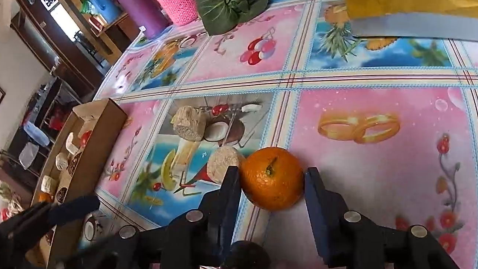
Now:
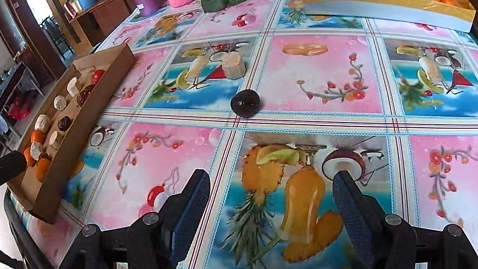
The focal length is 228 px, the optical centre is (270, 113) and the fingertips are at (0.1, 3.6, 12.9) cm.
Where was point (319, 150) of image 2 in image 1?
out of view
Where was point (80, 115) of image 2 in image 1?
[70, 192]
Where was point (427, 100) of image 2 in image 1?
out of view
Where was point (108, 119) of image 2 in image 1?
[97, 208]
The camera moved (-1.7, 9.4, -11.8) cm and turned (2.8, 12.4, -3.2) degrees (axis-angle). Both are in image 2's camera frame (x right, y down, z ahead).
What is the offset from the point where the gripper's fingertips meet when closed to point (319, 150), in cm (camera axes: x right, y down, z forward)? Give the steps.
Match in image 1: out of view, so can't triangulate
Depth by eye: about 17.7 cm
Right of the camera = (x - centre x) * depth / focal length = (319 - 270) * 17.7 / 228 = 3.8 cm
Down from the camera = (y - centre y) * depth / focal length = (150 - 113) * 17.7 / 228 = 2.9 cm
Offset = (right, down, depth) - fingertips = (3.8, 2.9, 17.7) - (0.1, 3.6, 12.9) = (3.7, -0.7, 4.8) cm
Between the fingers? no
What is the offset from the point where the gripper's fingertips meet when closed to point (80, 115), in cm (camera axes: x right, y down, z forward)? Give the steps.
Match in image 1: (70, 192)
Lens distortion: too large to triangulate
Depth by eye: about 22.1 cm
Right of the camera: about -24.8 cm
Down from the camera: about 0.3 cm
Offset = (right, down, depth) - fingertips = (-24.8, 0.3, 22.1) - (0.1, 3.6, 12.9) = (-24.9, -3.3, 9.2) cm
Between the fingers? no
